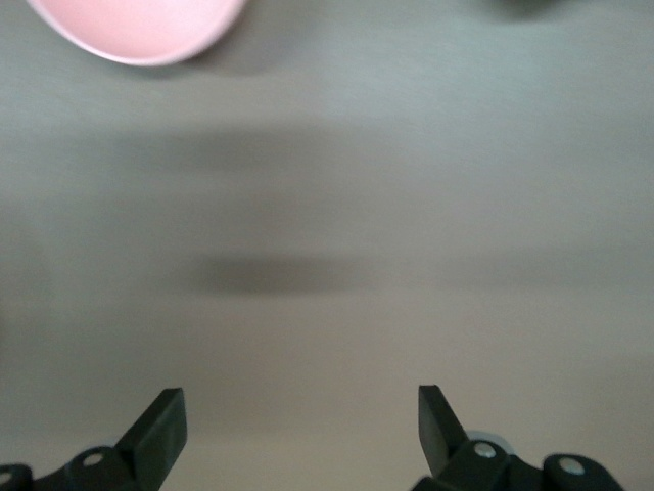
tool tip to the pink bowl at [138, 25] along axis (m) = 0.119
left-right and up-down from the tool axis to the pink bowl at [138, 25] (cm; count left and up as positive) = +11.4, +19.4
